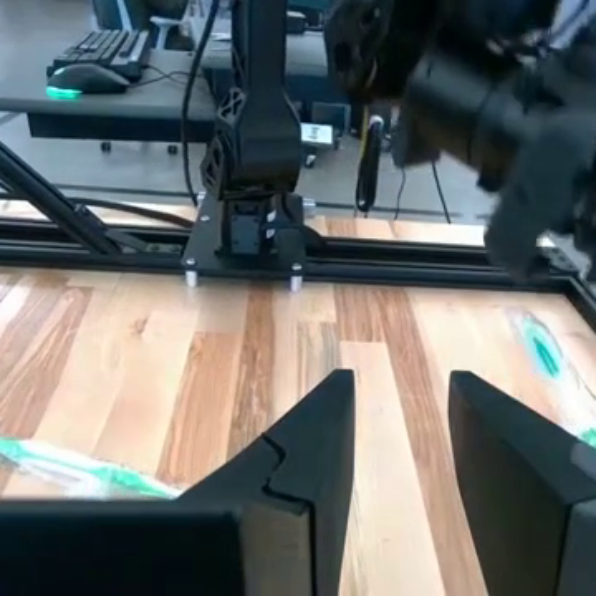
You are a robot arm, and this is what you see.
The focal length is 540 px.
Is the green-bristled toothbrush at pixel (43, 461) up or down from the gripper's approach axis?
Move down.
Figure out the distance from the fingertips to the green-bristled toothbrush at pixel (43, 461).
Around 0.329m, I'd say.
